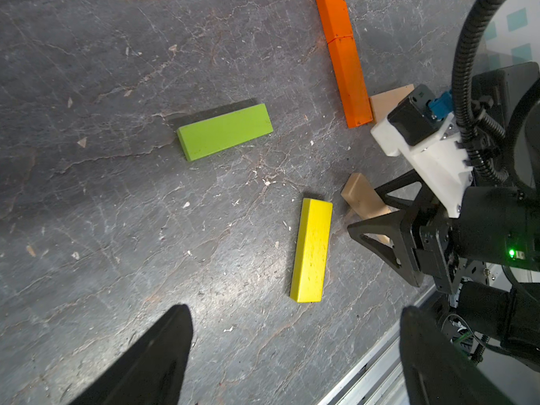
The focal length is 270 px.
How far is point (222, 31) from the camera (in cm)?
22.4
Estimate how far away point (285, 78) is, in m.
0.256
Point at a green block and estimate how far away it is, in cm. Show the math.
Location: (220, 132)
Opposite edges: (181, 145), (268, 116)
Apparent size = √((268 - 181)² + (145 - 116)²) = 92 px
Physical size ≈ 7.5 cm
Depth = focal length · physical size / apparent size = 270 · 7.5 / 92 = 22.0 cm
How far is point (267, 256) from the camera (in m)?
0.239
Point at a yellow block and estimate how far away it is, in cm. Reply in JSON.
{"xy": [312, 246], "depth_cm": 25.1}
